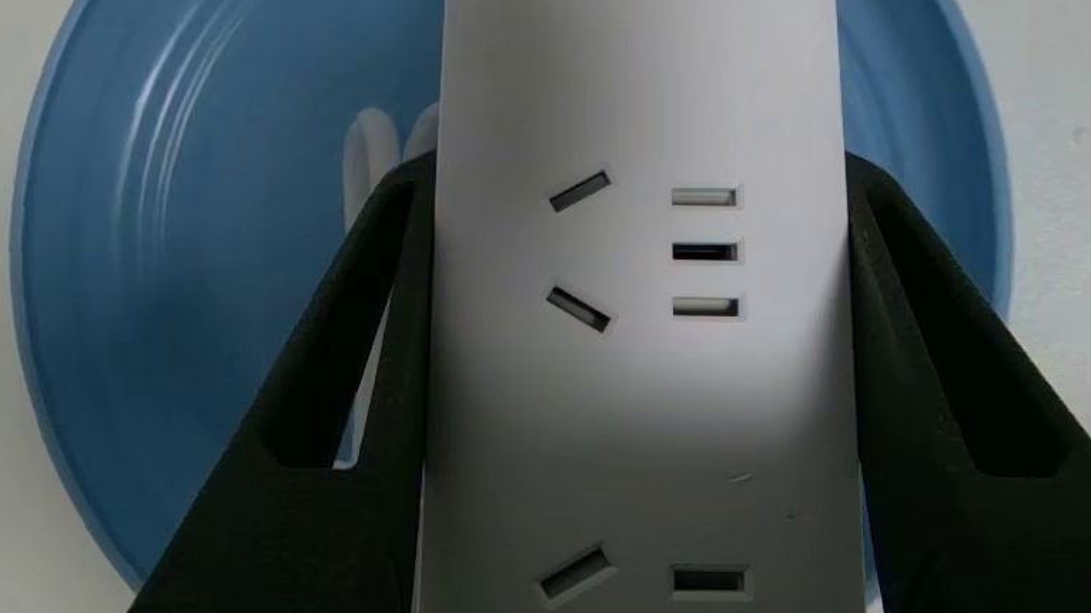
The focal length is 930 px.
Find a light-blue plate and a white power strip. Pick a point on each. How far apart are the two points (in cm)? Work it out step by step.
Light-blue plate: pixel (257, 13), depth: about 21.8 cm
White power strip: pixel (643, 526), depth: about 10.6 cm
Offset in the image plane: about 11.6 cm
Depth offset = 21.8 - 10.6 = 11.2 cm
Straight-line distance = sqrt(offset in the image plane^2 + depth offset^2) = sqrt(11.6^2 + 11.2^2) = 16.1 cm
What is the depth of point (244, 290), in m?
0.214
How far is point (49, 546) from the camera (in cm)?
22.8
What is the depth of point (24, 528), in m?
0.230
